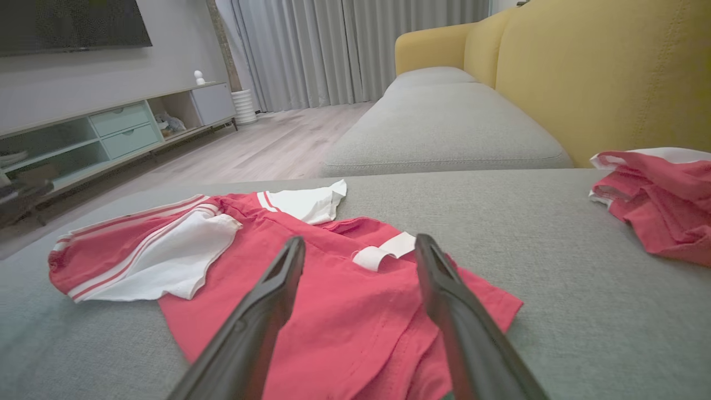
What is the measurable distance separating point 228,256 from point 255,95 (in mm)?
4128

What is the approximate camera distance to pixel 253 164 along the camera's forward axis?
5.971 feet

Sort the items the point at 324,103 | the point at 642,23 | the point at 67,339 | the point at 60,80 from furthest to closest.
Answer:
the point at 324,103 → the point at 60,80 → the point at 642,23 → the point at 67,339

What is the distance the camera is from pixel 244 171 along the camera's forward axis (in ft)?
5.648

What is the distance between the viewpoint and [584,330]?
164 mm

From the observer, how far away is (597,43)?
51.1cm

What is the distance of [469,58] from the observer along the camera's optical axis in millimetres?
2007

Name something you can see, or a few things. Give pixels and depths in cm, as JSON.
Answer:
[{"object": "garment", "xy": [334, 278], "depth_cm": 21.6}, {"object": "yellow backrest", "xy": [600, 72], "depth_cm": 50.7}]

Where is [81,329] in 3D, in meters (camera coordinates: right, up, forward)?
(-0.236, -0.093, 0.224)

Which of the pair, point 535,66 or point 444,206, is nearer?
point 444,206

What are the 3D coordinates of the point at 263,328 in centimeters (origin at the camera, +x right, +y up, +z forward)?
(-2.5, -2.8, 7.2)

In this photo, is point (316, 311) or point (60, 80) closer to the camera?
point (316, 311)

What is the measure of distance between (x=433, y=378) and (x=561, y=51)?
87.4 centimetres

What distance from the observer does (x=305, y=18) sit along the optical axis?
3172mm

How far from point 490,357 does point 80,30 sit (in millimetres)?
2841

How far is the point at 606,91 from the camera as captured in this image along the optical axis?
487mm

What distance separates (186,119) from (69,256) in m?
2.724

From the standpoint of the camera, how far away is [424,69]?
7.584ft
